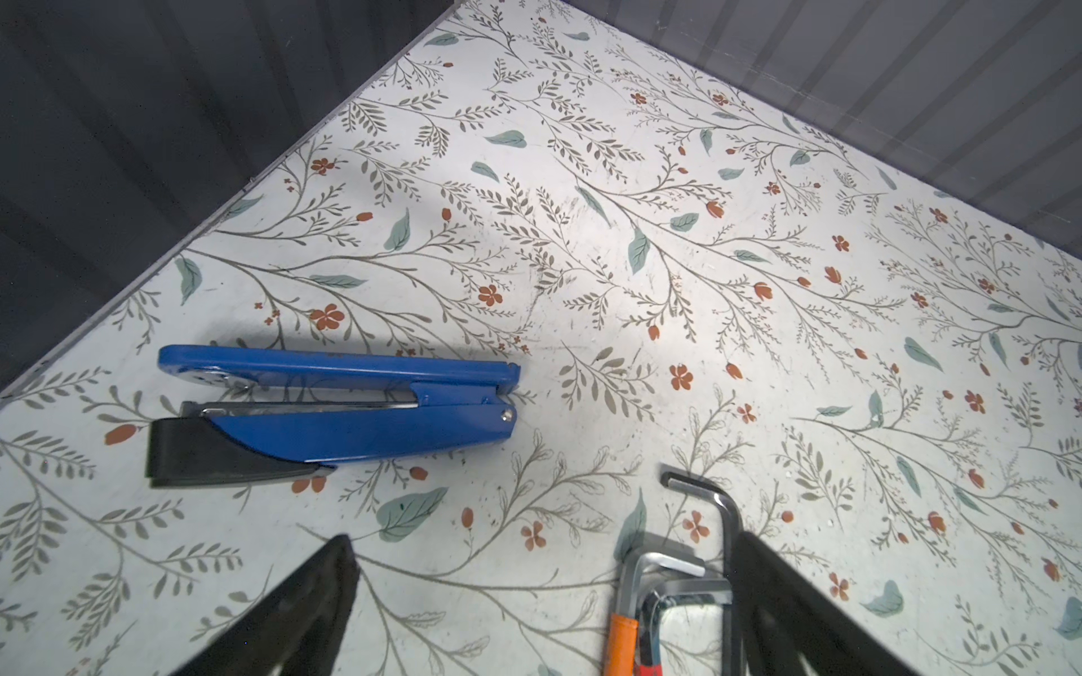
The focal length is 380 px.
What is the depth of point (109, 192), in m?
0.211
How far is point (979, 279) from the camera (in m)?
0.342
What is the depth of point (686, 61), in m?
0.441
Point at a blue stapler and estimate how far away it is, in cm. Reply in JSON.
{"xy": [231, 442], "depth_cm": 15.1}
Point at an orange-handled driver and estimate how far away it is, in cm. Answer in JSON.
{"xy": [644, 557], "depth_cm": 18.3}
